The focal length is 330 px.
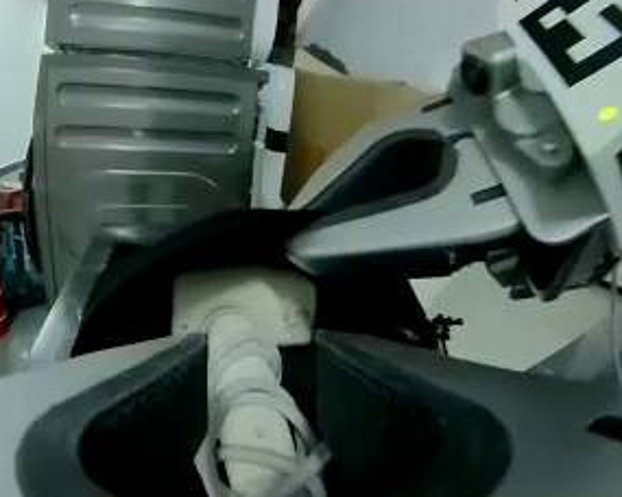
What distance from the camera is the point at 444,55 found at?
3.691 ft

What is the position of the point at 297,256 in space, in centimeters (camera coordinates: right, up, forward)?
(-0.6, -0.4, 15.3)

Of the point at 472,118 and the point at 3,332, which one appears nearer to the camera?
the point at 472,118

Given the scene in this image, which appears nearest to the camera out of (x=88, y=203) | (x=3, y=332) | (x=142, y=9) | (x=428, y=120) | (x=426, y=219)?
(x=426, y=219)

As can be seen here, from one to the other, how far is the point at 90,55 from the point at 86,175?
0.268 m

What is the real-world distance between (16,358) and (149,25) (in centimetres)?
103.1

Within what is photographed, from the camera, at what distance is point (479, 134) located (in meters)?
0.134

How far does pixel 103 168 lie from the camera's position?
0.625m

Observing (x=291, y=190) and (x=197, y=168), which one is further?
(x=291, y=190)

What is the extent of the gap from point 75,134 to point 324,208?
0.683 meters

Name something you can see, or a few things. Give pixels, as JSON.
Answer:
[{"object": "hair dryer", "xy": [241, 312]}]

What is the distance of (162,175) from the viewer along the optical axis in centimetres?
69.0

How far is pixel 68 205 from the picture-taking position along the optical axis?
0.617 m

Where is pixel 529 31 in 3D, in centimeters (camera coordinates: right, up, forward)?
(9.3, 8.2, 10.6)

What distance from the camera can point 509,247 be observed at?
0.128 metres

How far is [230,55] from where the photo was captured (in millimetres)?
641

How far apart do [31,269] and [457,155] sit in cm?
147.6

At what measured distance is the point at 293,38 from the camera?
2.338 m
